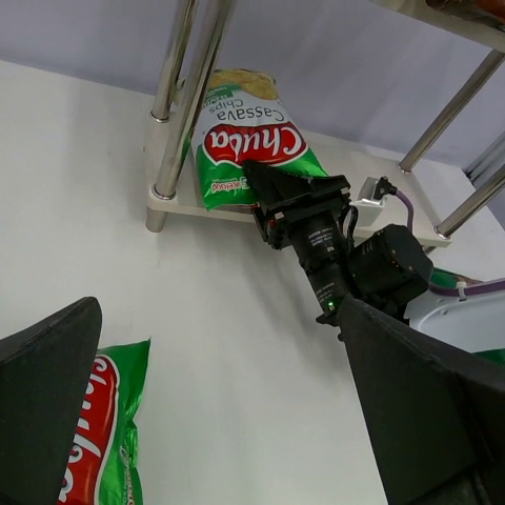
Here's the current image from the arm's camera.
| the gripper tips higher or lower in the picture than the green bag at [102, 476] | higher |
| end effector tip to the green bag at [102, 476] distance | 8.6 inches |
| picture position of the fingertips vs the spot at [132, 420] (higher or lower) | higher |
